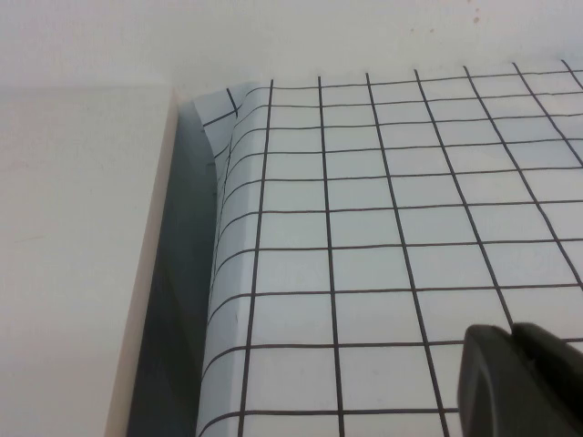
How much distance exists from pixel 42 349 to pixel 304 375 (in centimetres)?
16.2

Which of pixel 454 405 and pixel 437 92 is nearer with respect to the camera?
pixel 454 405

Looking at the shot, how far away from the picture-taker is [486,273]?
356 mm

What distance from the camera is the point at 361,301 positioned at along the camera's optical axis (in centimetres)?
34.4

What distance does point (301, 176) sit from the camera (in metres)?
0.457

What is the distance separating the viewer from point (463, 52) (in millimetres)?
590

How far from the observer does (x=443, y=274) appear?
358mm

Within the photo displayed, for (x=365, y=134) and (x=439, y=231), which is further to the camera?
(x=365, y=134)

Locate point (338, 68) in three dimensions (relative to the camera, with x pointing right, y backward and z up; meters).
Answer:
(0.055, -0.602, 0.172)

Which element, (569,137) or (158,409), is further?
(158,409)

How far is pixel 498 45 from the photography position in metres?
0.586

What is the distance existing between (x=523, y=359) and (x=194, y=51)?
0.556m

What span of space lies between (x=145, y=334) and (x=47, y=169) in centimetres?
19.3

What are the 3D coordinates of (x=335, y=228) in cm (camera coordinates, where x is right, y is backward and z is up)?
(3.5, -40.0, -0.2)

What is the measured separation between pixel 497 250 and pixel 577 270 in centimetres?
4.9

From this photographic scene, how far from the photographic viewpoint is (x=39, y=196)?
0.464 meters

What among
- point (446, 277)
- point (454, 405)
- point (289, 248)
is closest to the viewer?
point (454, 405)

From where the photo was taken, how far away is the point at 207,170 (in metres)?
0.664

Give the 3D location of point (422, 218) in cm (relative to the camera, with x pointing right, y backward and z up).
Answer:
(9.8, -40.3, 0.6)

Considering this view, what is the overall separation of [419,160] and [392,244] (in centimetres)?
11.1

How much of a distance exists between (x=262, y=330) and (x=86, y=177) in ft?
0.799

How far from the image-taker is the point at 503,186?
42.7 cm

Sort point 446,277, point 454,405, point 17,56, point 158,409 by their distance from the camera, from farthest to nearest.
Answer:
1. point 158,409
2. point 17,56
3. point 446,277
4. point 454,405
